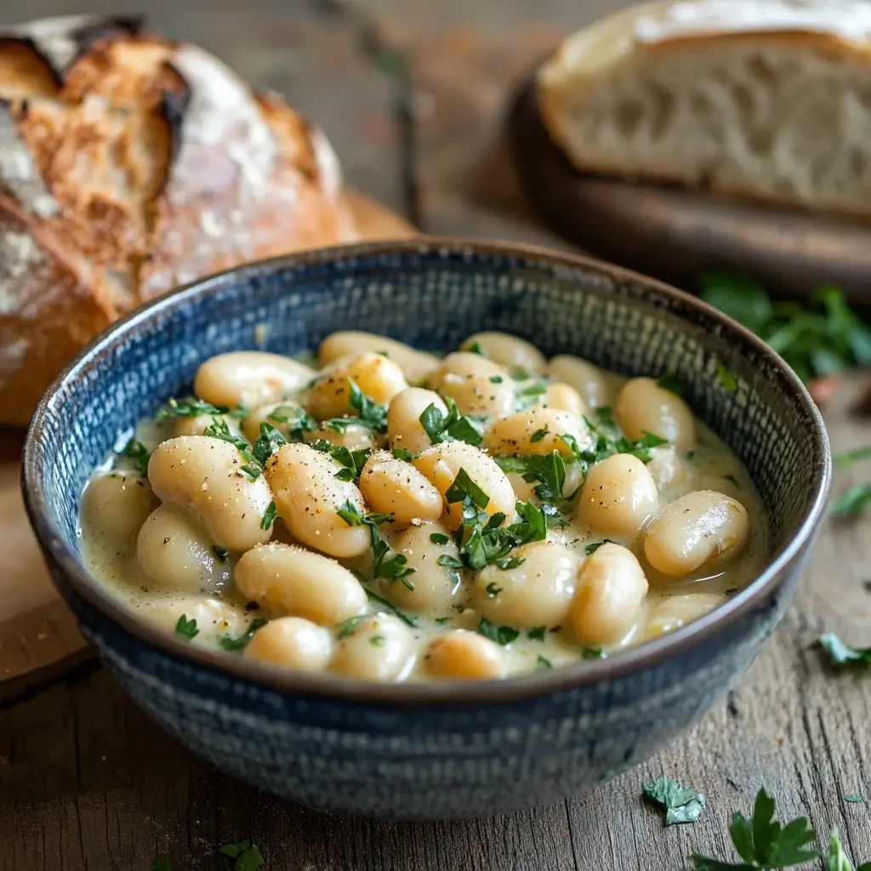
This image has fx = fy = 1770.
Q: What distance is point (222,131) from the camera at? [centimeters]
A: 50.4
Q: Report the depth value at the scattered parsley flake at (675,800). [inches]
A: 15.0
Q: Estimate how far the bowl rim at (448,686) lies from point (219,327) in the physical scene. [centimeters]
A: 14.9
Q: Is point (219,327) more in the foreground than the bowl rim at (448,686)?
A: No
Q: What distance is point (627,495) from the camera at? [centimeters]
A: 37.5
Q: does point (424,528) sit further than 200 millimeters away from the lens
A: Yes
